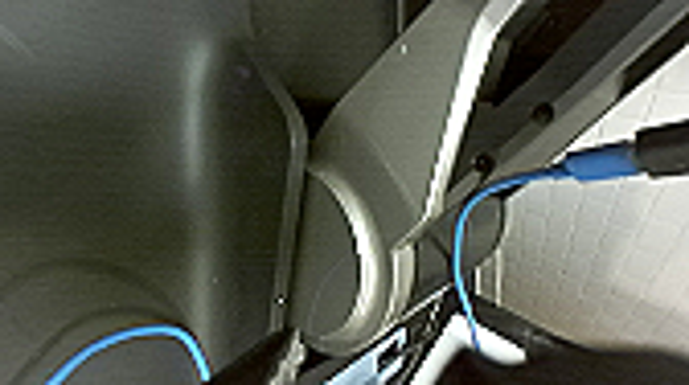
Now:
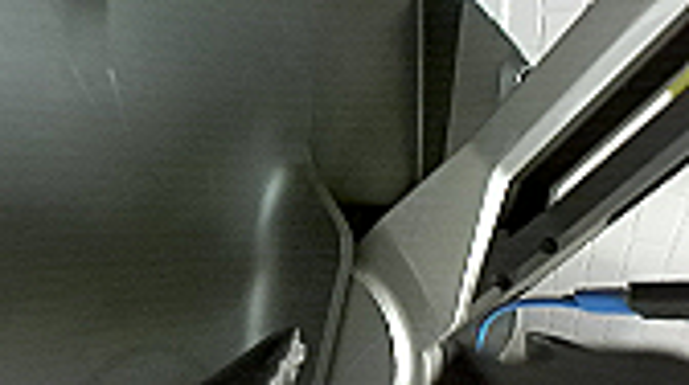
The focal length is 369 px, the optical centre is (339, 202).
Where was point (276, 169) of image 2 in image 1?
[205, 41]
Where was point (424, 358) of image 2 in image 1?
[392, 256]
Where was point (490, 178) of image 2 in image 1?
[471, 34]
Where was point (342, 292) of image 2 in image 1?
[297, 191]
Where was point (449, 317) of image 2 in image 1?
[420, 207]
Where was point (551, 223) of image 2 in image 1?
[547, 85]
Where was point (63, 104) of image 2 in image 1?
out of view
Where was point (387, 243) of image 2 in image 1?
[346, 129]
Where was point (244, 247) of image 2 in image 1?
[172, 142]
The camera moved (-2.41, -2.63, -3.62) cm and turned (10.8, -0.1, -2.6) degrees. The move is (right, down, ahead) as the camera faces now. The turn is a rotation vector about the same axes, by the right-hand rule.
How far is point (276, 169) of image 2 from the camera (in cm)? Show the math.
Match in image 1: (205, 41)
Lens distortion: small
Corrected for the turn = (205, 41) rotated by (-10.8, 0.1, 2.6) degrees = (219, 113)
Disparity in x = 219 - 276 = -57 px
Pixels from centre = 219 - 339 = -120 px
Depth = (focal length * move right - pixels from centre * move ahead) / disparity = (369 * (-2.41) - (-120) * (-3.62)) / (-57) = (-889.29 - 434.4) / (-57) = -1323.69 / (-57) = 23.2 cm
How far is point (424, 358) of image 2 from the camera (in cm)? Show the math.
Match in image 1: (392, 256)
Lens distortion: small
Corrected for the turn = (392, 256) rotated by (-10.8, 0.1, 2.6) degrees = (391, 333)
Disparity in x = 391 - 424 = -33 px
Pixels from centre = 391 - 339 = 52 px
Depth = (focal length * move right - pixels from centre * move ahead) / disparity = (369 * (-2.41) - 52 * (-3.62)) / (-33) = (-889.29 - (-188.24)) / (-33) = -701.05 / (-33) = 21.2 cm
